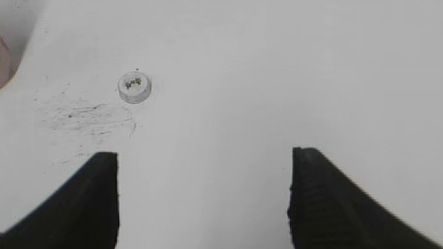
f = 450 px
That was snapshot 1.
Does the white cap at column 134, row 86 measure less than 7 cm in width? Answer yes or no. Yes
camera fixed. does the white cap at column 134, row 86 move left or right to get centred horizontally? Right
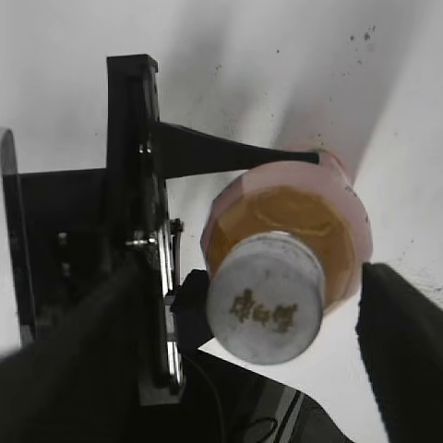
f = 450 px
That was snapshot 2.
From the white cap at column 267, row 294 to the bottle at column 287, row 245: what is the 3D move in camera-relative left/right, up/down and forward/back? 0.6 cm to the right / 1.2 cm up / 0.9 cm forward
